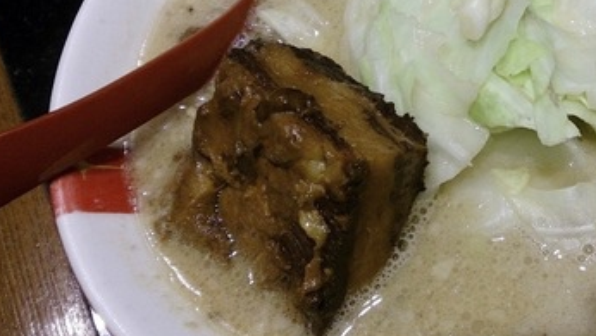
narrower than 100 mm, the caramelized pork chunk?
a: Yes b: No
a
